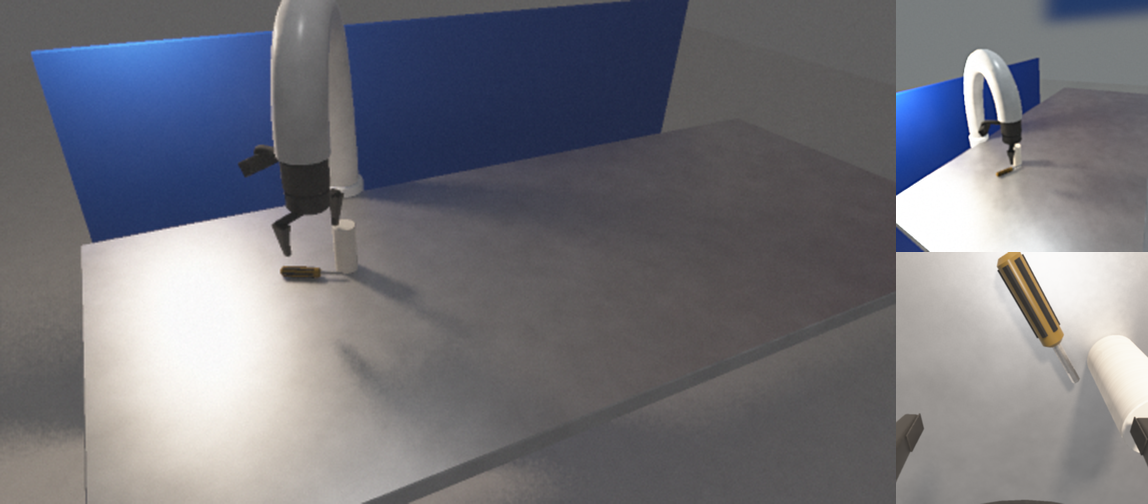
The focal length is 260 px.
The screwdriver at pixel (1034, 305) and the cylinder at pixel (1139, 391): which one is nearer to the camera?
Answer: cylinder
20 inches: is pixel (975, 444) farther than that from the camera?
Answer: No.
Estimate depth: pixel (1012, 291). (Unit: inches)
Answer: 6.2
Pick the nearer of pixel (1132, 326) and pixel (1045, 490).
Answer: pixel (1132, 326)
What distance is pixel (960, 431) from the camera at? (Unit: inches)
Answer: 8.9
